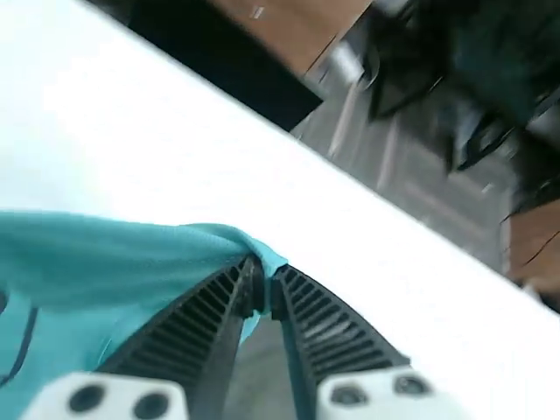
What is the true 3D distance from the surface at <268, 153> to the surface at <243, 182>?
~0.048 m
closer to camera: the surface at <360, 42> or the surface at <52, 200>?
the surface at <52, 200>
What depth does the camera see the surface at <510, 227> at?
~1.882 m
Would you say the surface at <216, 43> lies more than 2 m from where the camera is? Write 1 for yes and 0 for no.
0
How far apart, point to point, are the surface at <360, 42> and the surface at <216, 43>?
~1.090 m
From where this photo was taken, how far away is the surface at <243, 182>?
~0.373 m
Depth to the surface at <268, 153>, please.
~0.401 m
